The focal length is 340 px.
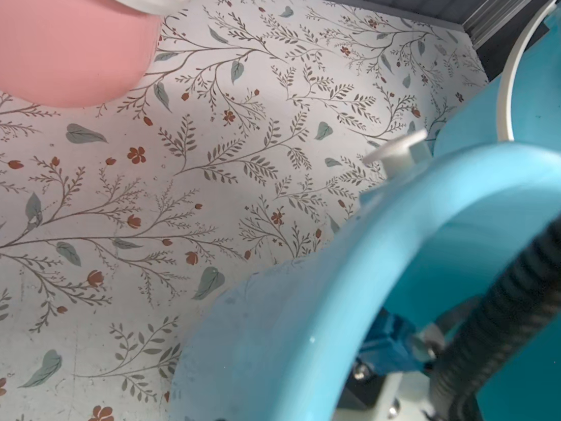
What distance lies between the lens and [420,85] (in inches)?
21.44

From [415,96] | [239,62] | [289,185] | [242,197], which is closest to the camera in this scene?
[242,197]

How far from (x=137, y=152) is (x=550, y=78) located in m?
0.376

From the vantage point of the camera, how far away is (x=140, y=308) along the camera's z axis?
0.253m

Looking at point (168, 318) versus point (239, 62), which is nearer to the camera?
point (168, 318)

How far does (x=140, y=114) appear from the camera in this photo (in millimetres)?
319

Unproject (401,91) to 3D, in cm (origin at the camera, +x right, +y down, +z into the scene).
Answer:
(16.6, -15.3, 51.6)

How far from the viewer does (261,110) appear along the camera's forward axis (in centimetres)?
38.8

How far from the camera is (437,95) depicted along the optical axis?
0.554 m

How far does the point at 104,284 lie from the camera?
0.813ft

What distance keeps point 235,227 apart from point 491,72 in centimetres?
63.1

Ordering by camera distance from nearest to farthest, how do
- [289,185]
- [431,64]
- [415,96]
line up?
[289,185]
[415,96]
[431,64]

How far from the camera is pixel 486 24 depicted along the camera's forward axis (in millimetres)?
694

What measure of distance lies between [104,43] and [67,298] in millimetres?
171

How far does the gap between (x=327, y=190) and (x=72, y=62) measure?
25.9 centimetres

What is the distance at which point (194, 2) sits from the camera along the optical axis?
15.91 inches

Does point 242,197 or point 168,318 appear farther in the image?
point 242,197

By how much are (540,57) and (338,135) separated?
19.3 centimetres

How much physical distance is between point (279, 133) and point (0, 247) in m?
0.275

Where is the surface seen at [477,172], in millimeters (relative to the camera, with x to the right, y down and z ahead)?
(44, -7, 82)

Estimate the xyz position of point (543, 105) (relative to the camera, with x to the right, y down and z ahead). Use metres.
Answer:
(0.239, -0.088, 0.348)

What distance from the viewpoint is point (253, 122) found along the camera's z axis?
376 mm
